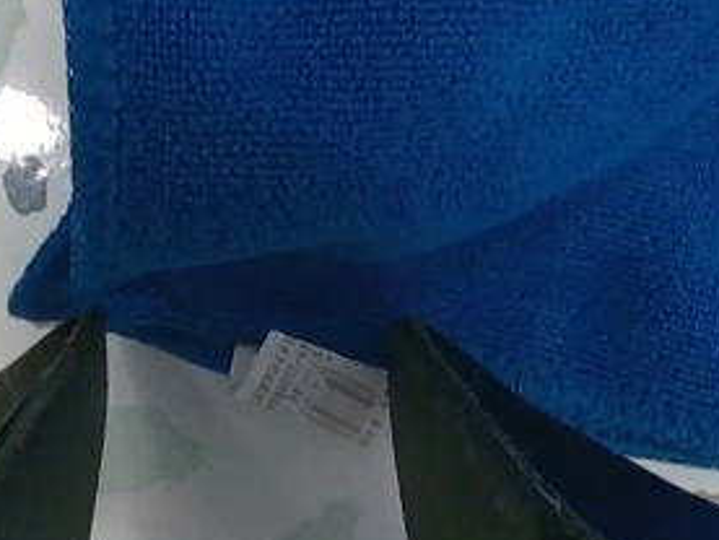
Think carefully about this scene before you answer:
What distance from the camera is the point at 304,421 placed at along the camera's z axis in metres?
0.165

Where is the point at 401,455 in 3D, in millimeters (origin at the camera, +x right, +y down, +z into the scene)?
(5, 26, 145)

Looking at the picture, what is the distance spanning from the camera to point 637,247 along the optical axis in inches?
5.79

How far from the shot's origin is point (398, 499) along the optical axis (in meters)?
0.168

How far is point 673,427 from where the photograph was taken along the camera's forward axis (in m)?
0.152

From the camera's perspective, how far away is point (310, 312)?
153 mm

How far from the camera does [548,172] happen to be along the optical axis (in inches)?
5.35

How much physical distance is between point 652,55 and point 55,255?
0.294ft

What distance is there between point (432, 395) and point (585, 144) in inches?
1.58

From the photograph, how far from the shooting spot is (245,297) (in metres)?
0.151

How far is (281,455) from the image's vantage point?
0.166 meters

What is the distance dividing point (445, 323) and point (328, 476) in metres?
0.035

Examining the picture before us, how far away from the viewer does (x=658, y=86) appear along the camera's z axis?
13.4 centimetres

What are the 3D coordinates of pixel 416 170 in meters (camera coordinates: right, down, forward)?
(0.007, -0.012, 0.125)

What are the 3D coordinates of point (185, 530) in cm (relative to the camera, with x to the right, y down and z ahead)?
(-2.9, 4.3, 16.9)
